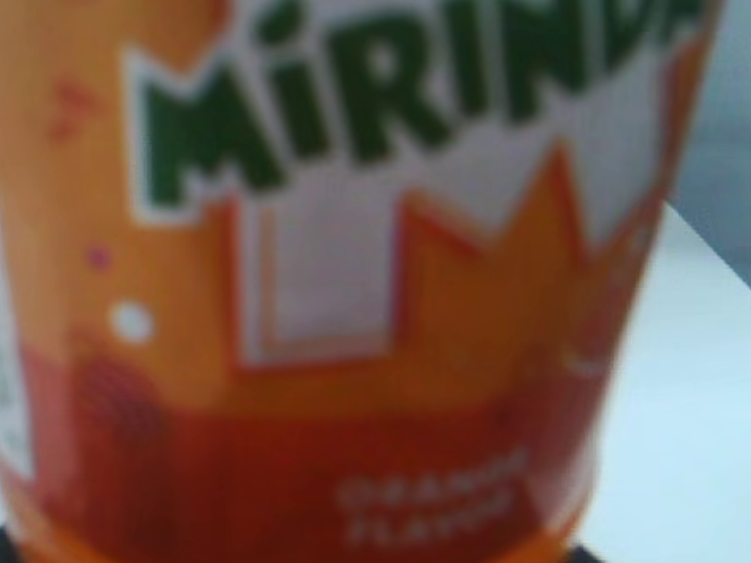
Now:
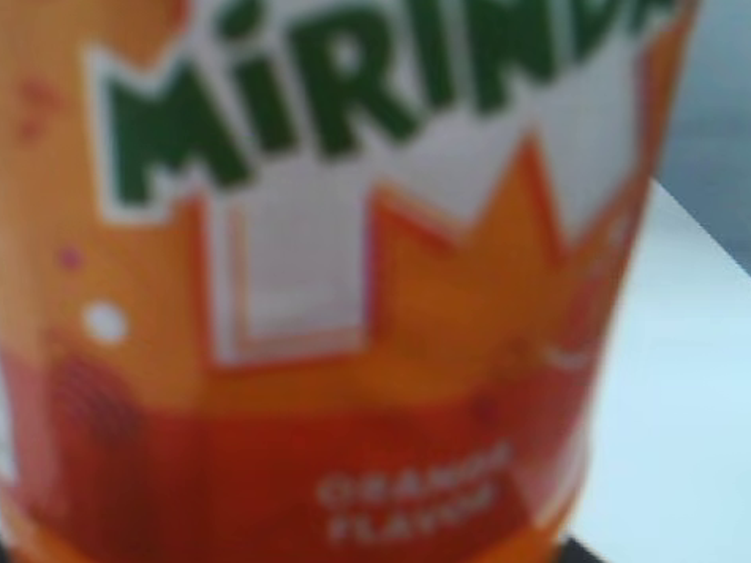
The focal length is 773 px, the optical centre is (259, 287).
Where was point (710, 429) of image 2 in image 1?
[712, 445]
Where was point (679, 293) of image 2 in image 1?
[681, 306]
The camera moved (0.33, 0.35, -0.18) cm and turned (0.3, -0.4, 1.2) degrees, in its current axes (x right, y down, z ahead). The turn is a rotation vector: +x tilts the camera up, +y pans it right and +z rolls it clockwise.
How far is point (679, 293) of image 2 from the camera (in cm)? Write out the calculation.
Match in image 1: (681, 306)
Lens distortion: small
Without the rotation = (681, 306) rotated by (-0.3, 0.4, -1.2) degrees = (688, 301)
Disparity in x = 688 - 679 = 9 px, too small to triangulate
Depth by eye ≈ 34.7 cm
